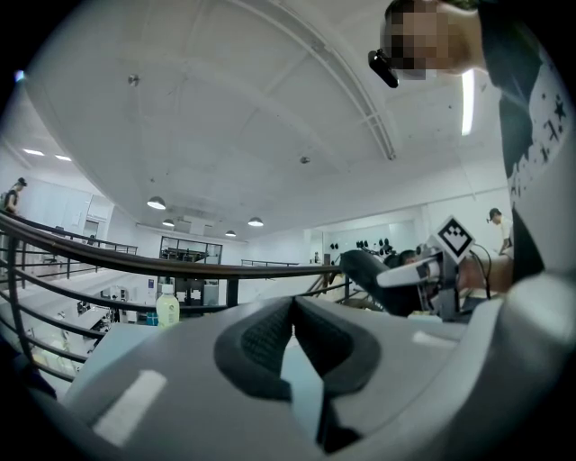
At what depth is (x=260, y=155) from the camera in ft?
10.582

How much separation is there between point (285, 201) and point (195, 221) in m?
4.177

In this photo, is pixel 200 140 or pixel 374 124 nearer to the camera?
pixel 374 124

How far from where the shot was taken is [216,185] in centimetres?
432.0

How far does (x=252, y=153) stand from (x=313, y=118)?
1.738 m

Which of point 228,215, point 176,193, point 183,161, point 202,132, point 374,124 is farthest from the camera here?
point 228,215

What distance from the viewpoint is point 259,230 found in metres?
6.225

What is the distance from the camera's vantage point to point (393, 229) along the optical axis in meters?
4.004

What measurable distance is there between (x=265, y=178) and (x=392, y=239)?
472.5 cm

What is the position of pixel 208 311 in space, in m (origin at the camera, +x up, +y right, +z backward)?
(-0.433, -0.434, -0.589)

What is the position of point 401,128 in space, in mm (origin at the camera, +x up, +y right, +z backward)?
(1959, 2136, -1794)

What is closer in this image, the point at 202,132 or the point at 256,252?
the point at 202,132

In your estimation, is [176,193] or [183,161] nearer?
[183,161]

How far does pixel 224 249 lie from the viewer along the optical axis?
19.449 feet

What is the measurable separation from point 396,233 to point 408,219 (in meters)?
0.650

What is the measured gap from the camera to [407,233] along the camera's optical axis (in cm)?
368.4

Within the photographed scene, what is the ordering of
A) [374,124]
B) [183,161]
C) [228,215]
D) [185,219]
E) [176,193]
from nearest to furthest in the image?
[374,124] < [183,161] < [176,193] < [185,219] < [228,215]

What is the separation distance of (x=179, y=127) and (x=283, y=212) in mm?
4210

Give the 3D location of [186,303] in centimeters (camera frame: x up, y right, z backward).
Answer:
(-397.9, -558.3, -571.7)

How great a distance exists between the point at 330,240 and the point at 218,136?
5.266 m

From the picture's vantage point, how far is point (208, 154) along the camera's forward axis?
3.018 meters

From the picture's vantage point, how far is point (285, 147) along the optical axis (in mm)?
2977

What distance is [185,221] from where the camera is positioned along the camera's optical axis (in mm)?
5262
